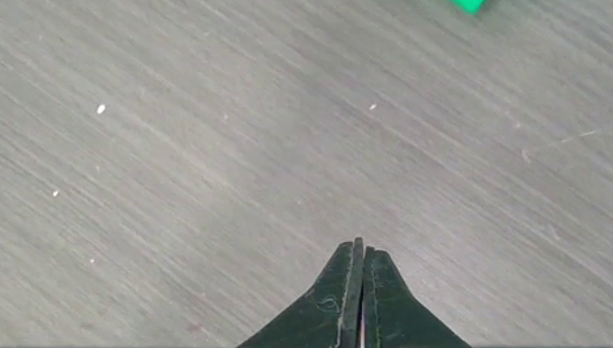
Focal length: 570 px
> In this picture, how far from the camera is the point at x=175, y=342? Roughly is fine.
It's about 0.37 m away.
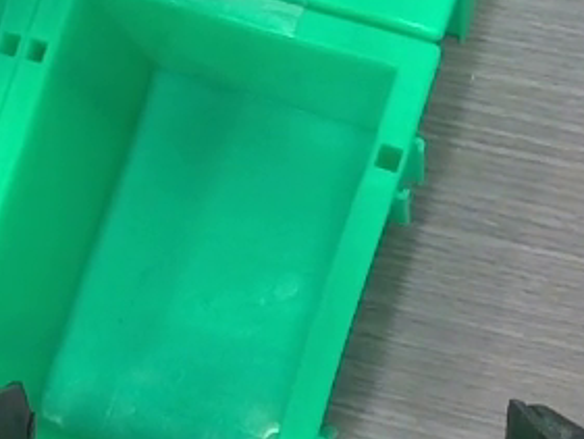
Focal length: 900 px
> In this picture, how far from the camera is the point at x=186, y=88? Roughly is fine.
It's about 0.35 m away.
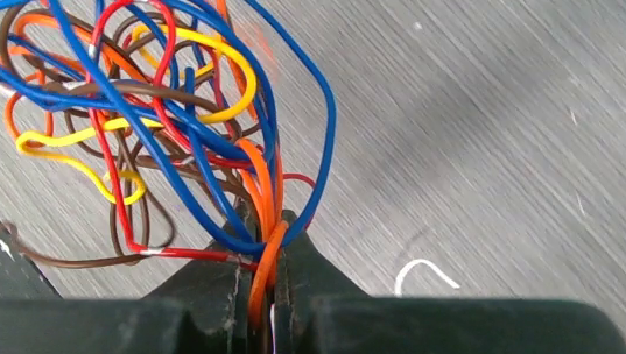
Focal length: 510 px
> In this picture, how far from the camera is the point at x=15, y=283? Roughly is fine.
It's about 0.34 m away.
